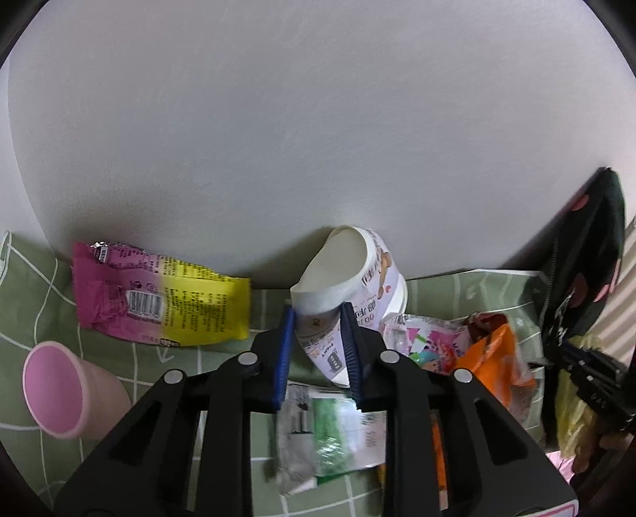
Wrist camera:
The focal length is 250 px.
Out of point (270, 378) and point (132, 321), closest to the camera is point (270, 378).
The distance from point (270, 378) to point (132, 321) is 126 millimeters.
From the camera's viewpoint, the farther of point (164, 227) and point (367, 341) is point (164, 227).
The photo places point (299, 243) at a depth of 156 millimeters.
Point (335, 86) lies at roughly 84 millimeters from the camera.
